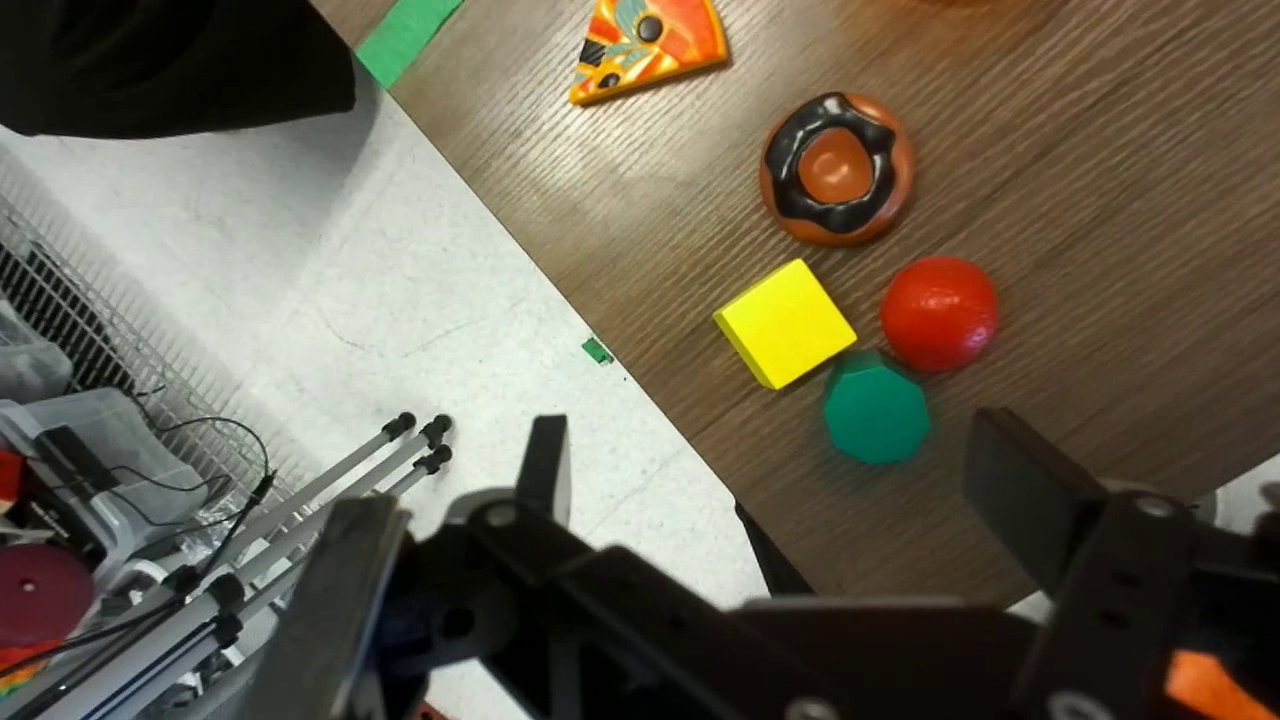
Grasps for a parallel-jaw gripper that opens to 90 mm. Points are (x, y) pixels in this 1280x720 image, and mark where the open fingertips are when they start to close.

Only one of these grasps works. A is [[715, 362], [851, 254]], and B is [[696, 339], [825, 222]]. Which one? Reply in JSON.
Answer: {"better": "A", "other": "blocked"}

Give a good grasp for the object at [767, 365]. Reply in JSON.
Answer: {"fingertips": [[723, 360], [851, 276]]}

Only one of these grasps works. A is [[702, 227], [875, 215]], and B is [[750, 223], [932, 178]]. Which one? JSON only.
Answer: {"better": "B", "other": "finger_hits_object"}

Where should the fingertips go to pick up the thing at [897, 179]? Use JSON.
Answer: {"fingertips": [[738, 150], [932, 199]]}

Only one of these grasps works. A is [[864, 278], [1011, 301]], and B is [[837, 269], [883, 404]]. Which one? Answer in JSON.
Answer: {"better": "A", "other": "slips"}

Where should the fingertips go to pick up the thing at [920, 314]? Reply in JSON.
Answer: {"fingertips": [[855, 273], [1007, 344]]}

